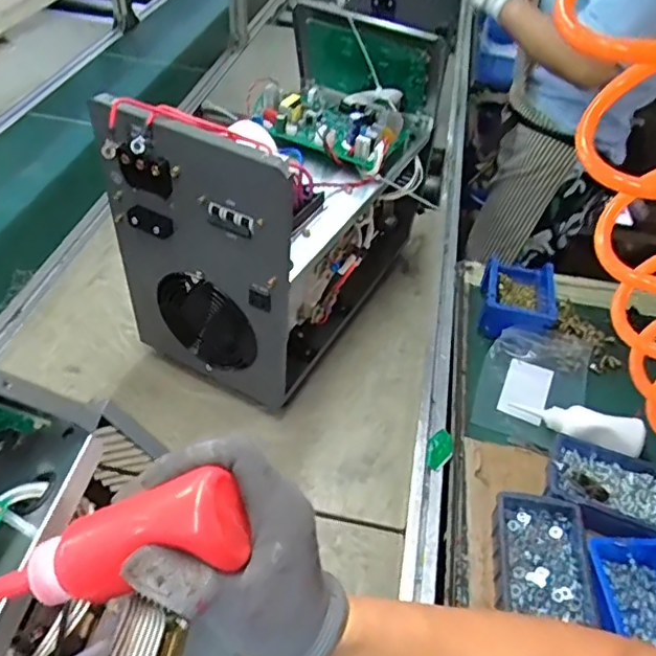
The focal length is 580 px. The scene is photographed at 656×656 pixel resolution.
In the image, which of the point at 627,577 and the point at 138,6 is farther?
the point at 138,6

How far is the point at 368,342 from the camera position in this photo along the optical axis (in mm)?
914

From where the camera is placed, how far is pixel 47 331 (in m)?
0.897

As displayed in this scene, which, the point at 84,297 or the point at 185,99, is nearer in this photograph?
the point at 84,297

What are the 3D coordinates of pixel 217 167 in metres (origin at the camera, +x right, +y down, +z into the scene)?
(-0.105, -0.152, 0.560)

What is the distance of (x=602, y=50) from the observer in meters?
0.240

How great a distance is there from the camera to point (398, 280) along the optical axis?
1021 millimetres

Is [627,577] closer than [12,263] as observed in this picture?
Yes

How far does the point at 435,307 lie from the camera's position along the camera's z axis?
3.269 feet

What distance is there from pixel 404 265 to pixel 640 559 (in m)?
0.563

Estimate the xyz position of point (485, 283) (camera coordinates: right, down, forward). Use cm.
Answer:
(26.0, -7.4, 96.1)

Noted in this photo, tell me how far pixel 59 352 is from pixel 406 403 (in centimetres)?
51.9

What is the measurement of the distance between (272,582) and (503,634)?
0.153m

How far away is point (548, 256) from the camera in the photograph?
1.420m

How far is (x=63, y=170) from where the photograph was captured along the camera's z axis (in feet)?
3.893

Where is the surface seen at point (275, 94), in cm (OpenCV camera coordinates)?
(-7.4, -32.9, 83.3)

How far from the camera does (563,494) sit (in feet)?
2.264

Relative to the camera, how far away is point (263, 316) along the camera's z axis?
0.660 meters

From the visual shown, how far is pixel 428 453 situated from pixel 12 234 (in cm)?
80.7

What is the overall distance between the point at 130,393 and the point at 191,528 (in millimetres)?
610

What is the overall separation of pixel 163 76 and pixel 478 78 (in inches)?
33.65

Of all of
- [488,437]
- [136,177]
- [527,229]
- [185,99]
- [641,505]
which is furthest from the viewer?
[185,99]

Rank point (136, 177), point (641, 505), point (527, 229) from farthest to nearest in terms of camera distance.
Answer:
point (527, 229) → point (641, 505) → point (136, 177)
